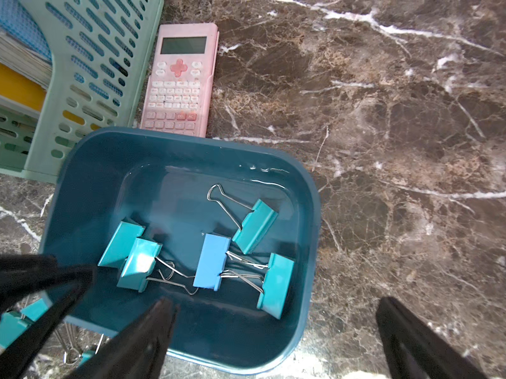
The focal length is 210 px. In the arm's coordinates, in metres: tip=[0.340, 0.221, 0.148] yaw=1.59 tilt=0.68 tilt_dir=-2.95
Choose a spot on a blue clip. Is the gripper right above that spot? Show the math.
Blue clip: at (128, 231)
Spot straight below the gripper: (289, 272)
Error right in the picture ~ -0.179 m
Error up in the picture ~ 0.034 m
Picture right, in the arm's axes = (cos(yaw), sin(yaw)) = (cos(1.59), sin(1.59)) = (-0.019, 1.000)
Picture up, in the arm's axes = (-sin(yaw), cos(yaw)) = (-1.000, -0.019)
Move = error right * picture right + error up * picture up = -0.179 * (-0.019, 1.000) + 0.034 * (-1.000, -0.019) = (-0.031, -0.180) m
Target = tip + move = (0.340, 0.221) + (-0.031, -0.180) = (0.309, 0.041) m
Distance to move = sqrt((-0.031)**2 + (-0.180)**2) = 0.183 m
Lined up (within 0.02 m)? 0.183 >= 0.02, so no
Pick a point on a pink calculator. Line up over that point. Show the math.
Pink calculator: at (178, 90)
Spot straight below the gripper: (289, 272)
Error right in the picture ~ -0.129 m
Error up in the picture ~ 0.189 m
Picture right, in the arm's axes = (cos(yaw), sin(yaw)) = (cos(1.59), sin(1.59)) = (-0.019, 1.000)
Picture up, in the arm's axes = (-sin(yaw), cos(yaw)) = (-1.000, -0.019)
Move = error right * picture right + error up * picture up = -0.129 * (-0.019, 1.000) + 0.189 * (-1.000, -0.019) = (-0.187, -0.133) m
Target = tip + move = (0.340, 0.221) + (-0.187, -0.133) = (0.153, 0.088) m
Distance to move = sqrt((-0.187)**2 + (-0.133)**2) = 0.229 m
Lined up already (within 0.02 m)? 0.229 >= 0.02, so no
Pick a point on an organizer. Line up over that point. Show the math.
Organizer: at (101, 34)
Spot straight below the gripper: (289, 272)
Error right in the picture ~ -0.193 m
Error up in the picture ~ 0.222 m
Picture right, in the arm's axes = (cos(yaw), sin(yaw)) = (cos(1.59), sin(1.59)) = (-0.019, 1.000)
Picture up, in the arm's axes = (-sin(yaw), cos(yaw)) = (-1.000, -0.019)
Move = error right * picture right + error up * picture up = -0.193 * (-0.019, 1.000) + 0.222 * (-1.000, -0.019) = (-0.218, -0.197) m
Target = tip + move = (0.340, 0.221) + (-0.218, -0.197) = (0.122, 0.024) m
Distance to move = sqrt((-0.218)**2 + (-0.197)**2) = 0.294 m
Lined up already (within 0.02 m)? 0.294 >= 0.02, so no
